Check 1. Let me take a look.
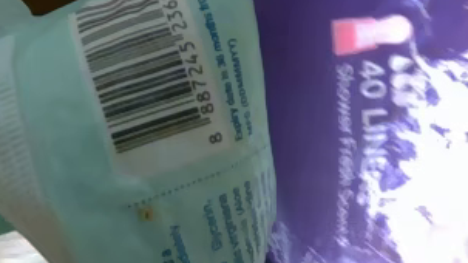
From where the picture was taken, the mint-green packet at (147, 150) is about 61 millimetres away.
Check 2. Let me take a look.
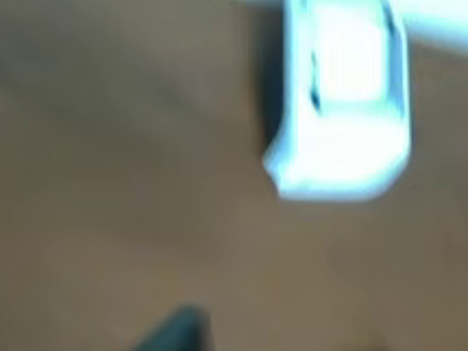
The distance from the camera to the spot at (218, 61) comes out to 511 millimetres.
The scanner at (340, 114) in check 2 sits 451 millimetres from the camera.
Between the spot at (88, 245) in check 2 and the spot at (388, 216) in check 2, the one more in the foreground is the spot at (88, 245) in check 2.
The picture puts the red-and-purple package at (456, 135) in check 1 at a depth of 103 millimetres.
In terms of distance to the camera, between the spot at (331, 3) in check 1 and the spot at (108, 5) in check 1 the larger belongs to the spot at (331, 3) in check 1.
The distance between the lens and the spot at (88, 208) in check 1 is 60 millimetres.
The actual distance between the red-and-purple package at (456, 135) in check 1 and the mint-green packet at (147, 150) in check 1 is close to 68 millimetres.
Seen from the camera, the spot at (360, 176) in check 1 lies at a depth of 99 millimetres.
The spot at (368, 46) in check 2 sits 467 millimetres from the camera.
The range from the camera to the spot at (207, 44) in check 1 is 64 millimetres.
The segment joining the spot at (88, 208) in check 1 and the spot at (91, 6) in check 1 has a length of 26 millimetres.
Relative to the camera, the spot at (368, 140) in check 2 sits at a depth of 457 millimetres.
